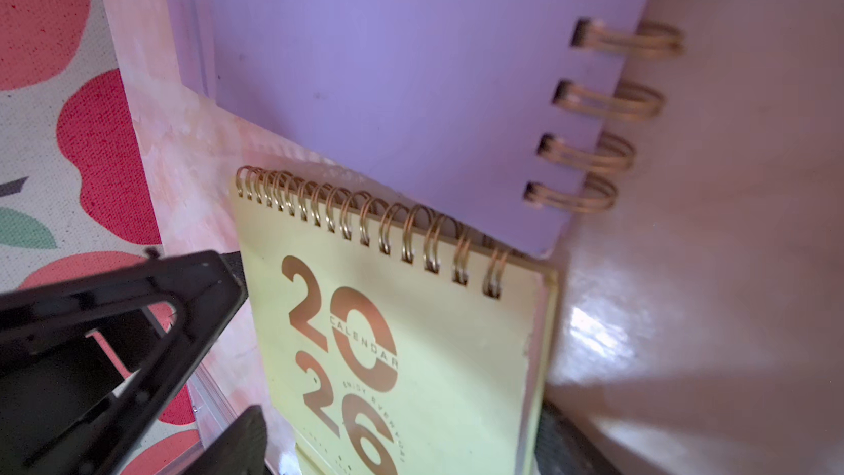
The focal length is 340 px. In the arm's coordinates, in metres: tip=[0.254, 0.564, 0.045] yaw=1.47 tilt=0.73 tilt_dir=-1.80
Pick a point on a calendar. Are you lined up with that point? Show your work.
Calendar: at (408, 359)
Where the gripper would land if lowered vertically: (430, 393)
Error right in the image ≈ -0.009 m
Error up in the image ≈ 0.008 m
Image right, in the arm's axes = (cos(yaw), sin(yaw)) = (cos(1.47), sin(1.47)) = (0.101, 0.995)
Image up, in the arm's axes = (-sin(yaw), cos(yaw)) = (-0.995, 0.101)
Move = error right * image right + error up * image up = -0.009 * (0.101, 0.995) + 0.008 * (-0.995, 0.101) = (-0.009, -0.008) m
Goal = tip + move = (0.254, 0.564) + (-0.009, -0.008) = (0.245, 0.556) m
Length of the move = sqrt((-0.009)^2 + (-0.008)^2) = 0.012 m
Lined up (within 0.02 m)? 0.012 < 0.02, so yes
